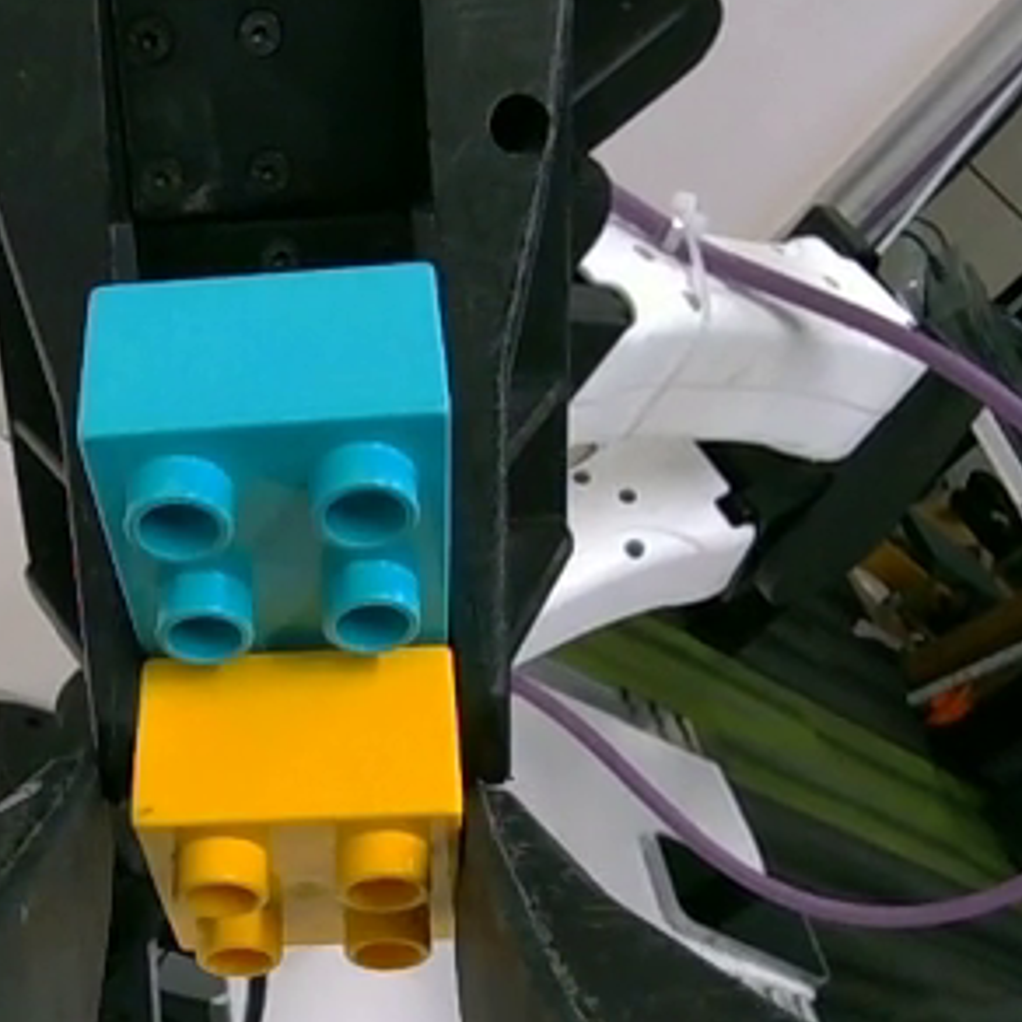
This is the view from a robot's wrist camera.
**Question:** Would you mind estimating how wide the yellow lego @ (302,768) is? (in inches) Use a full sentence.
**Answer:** To grasp the yellow lego @ (302,768), the gripper must open about 1.2 inches.

